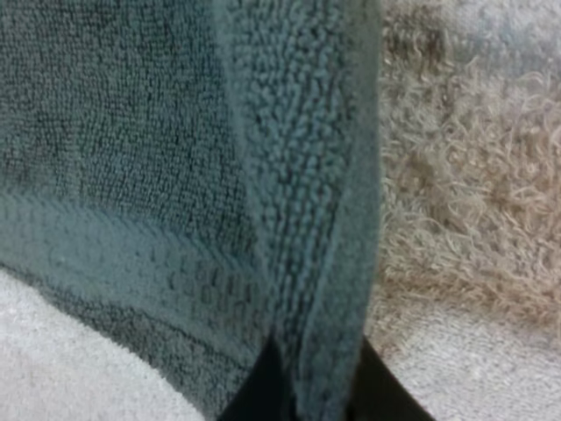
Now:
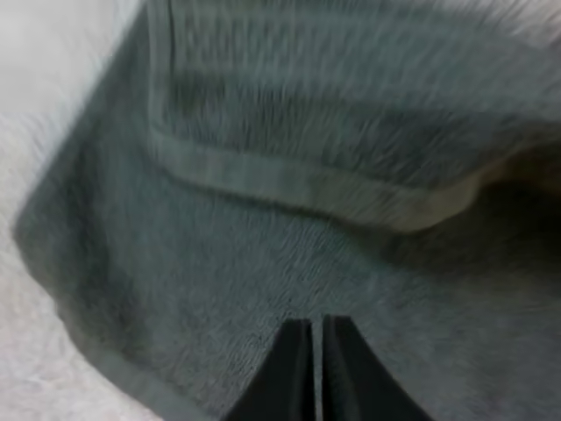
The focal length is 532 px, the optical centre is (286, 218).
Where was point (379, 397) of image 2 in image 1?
on the gripper
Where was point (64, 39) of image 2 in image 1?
out of view
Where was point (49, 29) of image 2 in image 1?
out of view
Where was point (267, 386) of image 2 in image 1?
on the gripper
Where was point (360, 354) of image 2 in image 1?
on the gripper
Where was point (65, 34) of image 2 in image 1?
out of view
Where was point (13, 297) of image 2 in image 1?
out of view
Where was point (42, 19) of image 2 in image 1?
out of view
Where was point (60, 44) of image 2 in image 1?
out of view
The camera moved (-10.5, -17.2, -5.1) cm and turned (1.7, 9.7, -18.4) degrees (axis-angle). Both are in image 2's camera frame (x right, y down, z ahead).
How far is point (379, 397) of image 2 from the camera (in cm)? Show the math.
In image 1: it moves with the camera, so can't triangulate
Depth by eye: about 8.8 cm
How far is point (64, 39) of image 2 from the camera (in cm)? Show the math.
In image 1: out of view, so can't triangulate
Depth by eye: about 25.7 cm
